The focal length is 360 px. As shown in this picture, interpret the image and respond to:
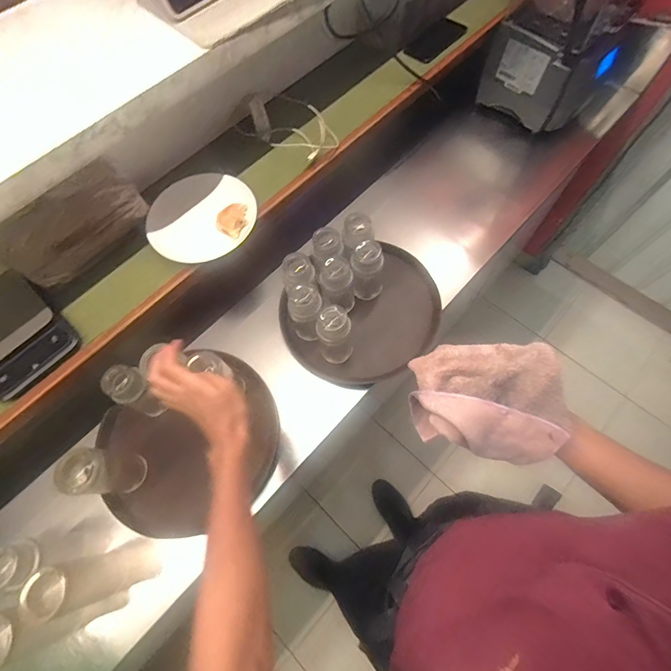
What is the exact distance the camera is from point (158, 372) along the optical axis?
0.49 meters

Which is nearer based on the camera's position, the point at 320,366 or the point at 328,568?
the point at 320,366

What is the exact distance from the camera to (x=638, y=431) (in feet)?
5.37

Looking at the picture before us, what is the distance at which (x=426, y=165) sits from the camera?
143.1cm

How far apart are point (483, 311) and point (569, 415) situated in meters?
1.59

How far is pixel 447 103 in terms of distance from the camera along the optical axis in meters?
1.12

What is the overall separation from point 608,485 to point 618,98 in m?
1.25

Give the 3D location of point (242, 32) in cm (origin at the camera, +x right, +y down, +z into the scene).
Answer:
(-13.2, -43.1, 51.8)

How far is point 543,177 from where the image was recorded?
126.7cm

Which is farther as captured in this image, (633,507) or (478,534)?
(633,507)

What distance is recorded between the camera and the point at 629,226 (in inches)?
60.21

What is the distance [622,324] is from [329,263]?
1.81 m

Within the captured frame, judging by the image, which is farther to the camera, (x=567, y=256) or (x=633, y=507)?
(x=567, y=256)

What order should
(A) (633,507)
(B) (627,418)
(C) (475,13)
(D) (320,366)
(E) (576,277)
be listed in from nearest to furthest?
(A) (633,507) < (D) (320,366) < (C) (475,13) < (B) (627,418) < (E) (576,277)

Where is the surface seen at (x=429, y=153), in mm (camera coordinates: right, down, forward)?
(351, -682, 1359)

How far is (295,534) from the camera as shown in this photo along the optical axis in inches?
56.50

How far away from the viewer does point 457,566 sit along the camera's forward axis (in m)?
0.38

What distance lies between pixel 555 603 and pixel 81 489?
64.6 centimetres

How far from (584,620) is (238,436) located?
0.40m

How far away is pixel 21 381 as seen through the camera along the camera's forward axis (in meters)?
0.57

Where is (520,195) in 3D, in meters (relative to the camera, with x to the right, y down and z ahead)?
(0.690, -0.524, 1.358)

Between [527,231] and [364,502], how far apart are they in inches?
69.39

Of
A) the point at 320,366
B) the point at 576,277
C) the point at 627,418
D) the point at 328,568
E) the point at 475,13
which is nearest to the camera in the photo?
the point at 320,366
